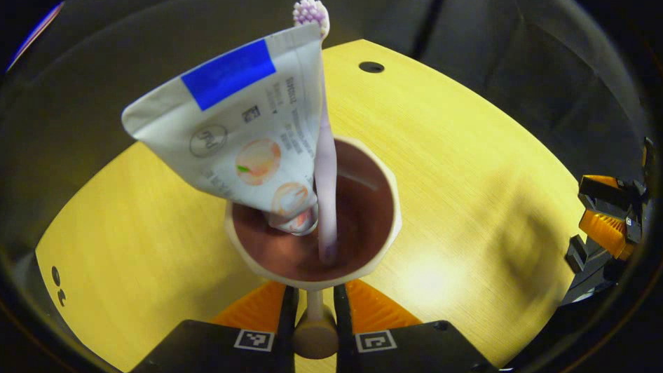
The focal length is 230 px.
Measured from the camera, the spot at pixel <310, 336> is 74 mm away.
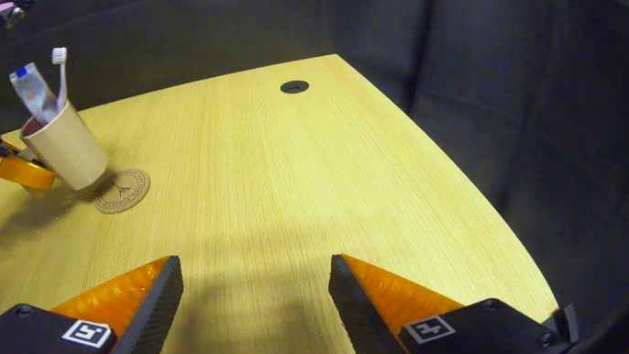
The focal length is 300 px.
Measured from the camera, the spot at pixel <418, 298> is 113 mm away.
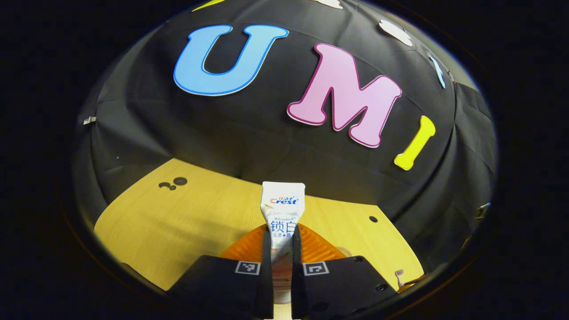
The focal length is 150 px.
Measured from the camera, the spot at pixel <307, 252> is 82 mm away.
